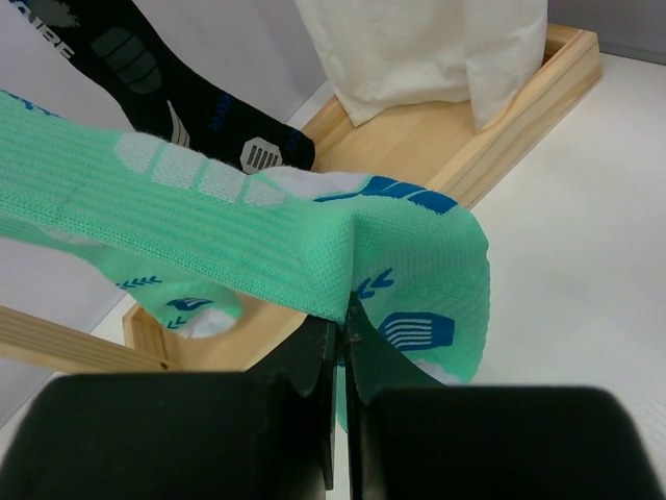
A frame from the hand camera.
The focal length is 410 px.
Would you say the spot at pixel (65, 223) or the spot at pixel (335, 72) is farther from the camera?
Answer: The spot at pixel (335, 72).
If I drew a straight line from the spot at pixel (512, 316) to the spot at pixel (65, 223), how long would it be (m)?
Answer: ~0.300 metres.
how far away is the spot at pixel (335, 72) from the spot at pixel (311, 223)
[m]
Answer: ~0.394 metres.
Say the depth of the spot at pixel (202, 181). [m]
Answer: ~0.123 metres.
How far away does the spot at pixel (512, 316) sit from the point where this was shot (m)?
Answer: ~0.314 metres.
Is it the spot at pixel (507, 318) or the spot at pixel (311, 223) that's closer to the camera?
Answer: The spot at pixel (311, 223).
Depth to the spot at pixel (138, 468), please. [m]
Answer: ~0.030 metres.
How far does the spot at pixel (202, 181) sit from the spot at pixel (138, 468) (m)?
Answer: ~0.103 metres.
